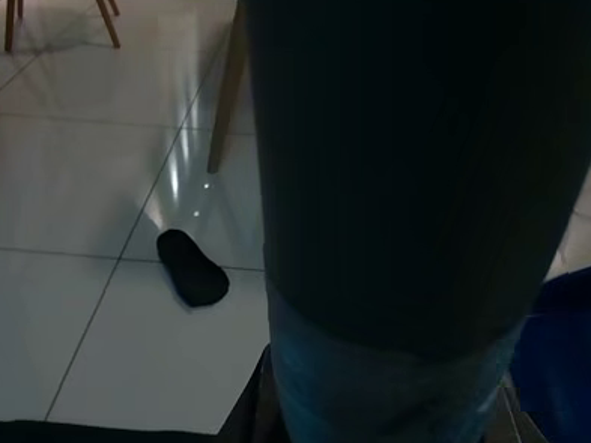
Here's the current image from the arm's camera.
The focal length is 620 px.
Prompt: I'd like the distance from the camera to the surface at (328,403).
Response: 2 inches

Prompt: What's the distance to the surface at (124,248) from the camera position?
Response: 50 inches

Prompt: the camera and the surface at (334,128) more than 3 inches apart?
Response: no

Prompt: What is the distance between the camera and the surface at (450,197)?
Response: 2 inches

